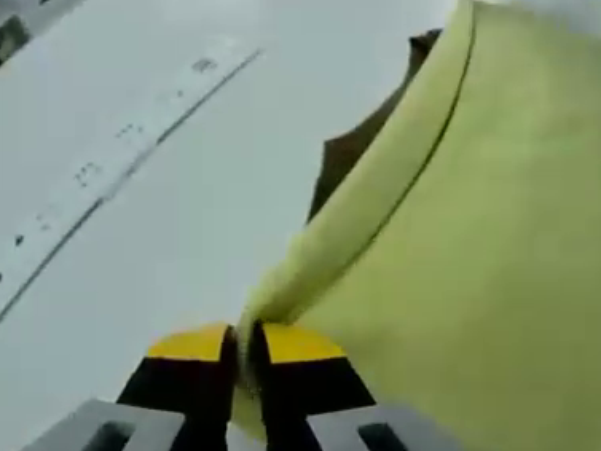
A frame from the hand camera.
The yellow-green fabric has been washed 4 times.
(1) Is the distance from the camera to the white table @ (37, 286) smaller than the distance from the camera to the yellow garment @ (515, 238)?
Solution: no
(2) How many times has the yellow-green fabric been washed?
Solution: It has been washed 4 times.
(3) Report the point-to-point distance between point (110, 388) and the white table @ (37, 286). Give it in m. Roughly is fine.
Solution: 0.09
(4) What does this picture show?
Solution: A gripper with yellow and black fingertips is holding the edge of a piece of yellow-green fabric over a white surface.
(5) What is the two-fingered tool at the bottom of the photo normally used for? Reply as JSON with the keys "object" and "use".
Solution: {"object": "gripper", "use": "grasping and holding things"}
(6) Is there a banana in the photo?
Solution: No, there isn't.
